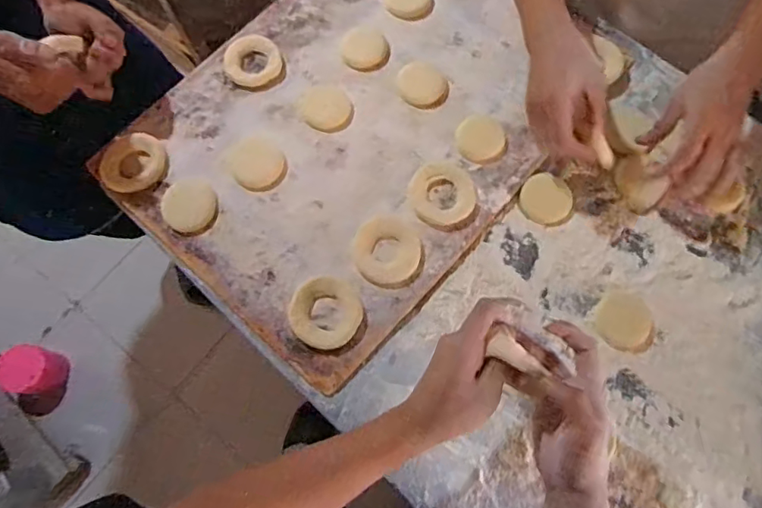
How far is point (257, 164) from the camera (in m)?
0.673
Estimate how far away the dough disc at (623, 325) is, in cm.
61.7
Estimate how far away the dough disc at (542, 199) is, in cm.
66.4
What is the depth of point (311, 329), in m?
0.603
